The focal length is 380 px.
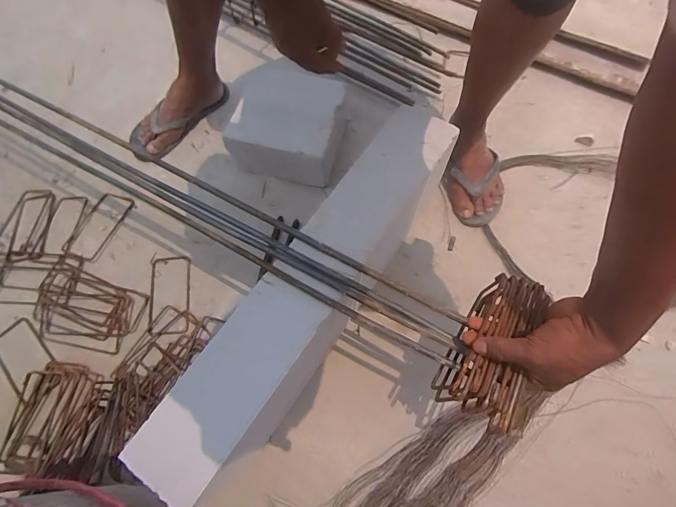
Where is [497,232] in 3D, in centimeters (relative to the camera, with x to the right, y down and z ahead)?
(32.4, -4.2, 76.3)

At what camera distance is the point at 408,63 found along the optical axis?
3.190ft

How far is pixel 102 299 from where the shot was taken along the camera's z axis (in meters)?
0.719

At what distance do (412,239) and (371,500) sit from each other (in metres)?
0.459

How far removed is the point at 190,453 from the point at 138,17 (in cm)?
119.6

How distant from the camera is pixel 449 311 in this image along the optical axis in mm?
449

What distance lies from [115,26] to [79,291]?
81.7 cm

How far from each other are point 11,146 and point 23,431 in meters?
0.663

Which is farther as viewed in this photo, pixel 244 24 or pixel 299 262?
pixel 244 24

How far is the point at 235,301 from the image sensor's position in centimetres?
71.9

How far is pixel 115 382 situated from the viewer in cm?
61.6

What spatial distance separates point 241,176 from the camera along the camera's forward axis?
2.799 feet

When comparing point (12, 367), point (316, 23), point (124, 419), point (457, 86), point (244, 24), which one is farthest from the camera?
point (244, 24)

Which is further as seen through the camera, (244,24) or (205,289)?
(244,24)

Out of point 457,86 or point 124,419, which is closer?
point 124,419

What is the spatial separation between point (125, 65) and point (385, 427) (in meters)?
1.098

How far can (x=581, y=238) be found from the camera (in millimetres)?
769

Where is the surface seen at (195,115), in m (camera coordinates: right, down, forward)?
(-0.332, -0.323, 0.882)

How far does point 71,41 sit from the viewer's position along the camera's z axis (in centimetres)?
102.7

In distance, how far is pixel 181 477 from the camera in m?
0.409

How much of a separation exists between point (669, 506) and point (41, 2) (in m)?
1.830

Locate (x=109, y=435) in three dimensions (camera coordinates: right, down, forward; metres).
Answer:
(-0.361, 0.288, 0.595)

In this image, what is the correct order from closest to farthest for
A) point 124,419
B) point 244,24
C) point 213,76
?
point 124,419
point 213,76
point 244,24
